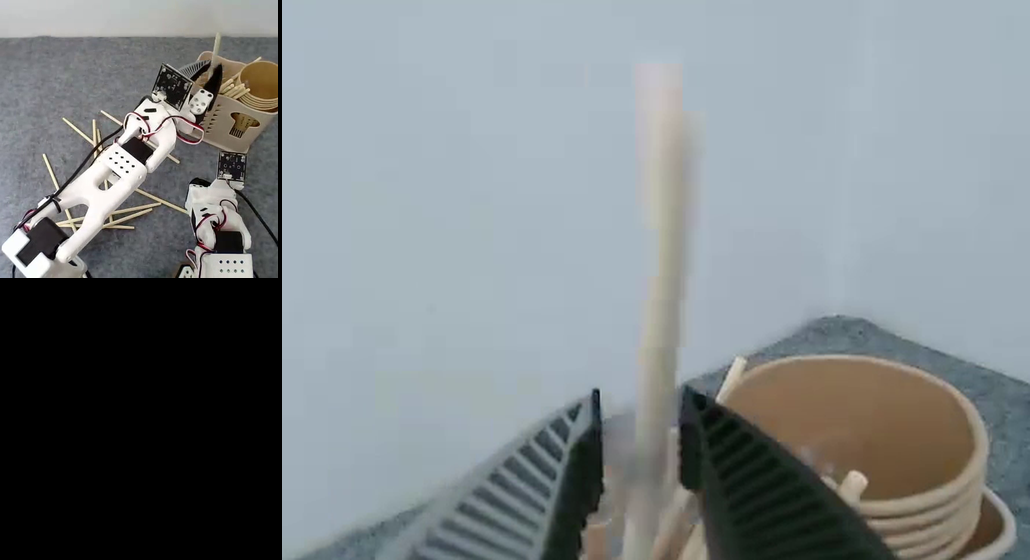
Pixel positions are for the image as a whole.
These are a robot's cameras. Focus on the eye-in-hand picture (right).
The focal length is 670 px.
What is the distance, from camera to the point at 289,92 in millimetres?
324

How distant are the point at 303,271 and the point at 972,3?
1.681ft

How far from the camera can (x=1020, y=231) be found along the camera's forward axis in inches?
21.57

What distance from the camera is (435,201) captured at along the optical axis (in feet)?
1.27

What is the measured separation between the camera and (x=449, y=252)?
403 mm

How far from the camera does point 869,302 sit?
2.231ft

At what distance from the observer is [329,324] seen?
36.6 cm

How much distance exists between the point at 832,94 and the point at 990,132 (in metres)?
0.14

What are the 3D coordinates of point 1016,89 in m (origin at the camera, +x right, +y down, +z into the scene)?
(0.278, -0.147, 0.523)

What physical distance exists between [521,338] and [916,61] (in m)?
0.41

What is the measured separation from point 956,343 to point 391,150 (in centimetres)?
50.8

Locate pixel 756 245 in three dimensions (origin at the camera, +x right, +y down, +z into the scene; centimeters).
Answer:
(9.2, -3.1, 60.8)

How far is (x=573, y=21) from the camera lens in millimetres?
420

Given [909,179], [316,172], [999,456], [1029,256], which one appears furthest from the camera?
[909,179]

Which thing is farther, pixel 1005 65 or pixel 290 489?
pixel 1005 65

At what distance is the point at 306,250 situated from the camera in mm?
348

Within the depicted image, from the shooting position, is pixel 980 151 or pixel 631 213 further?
pixel 980 151
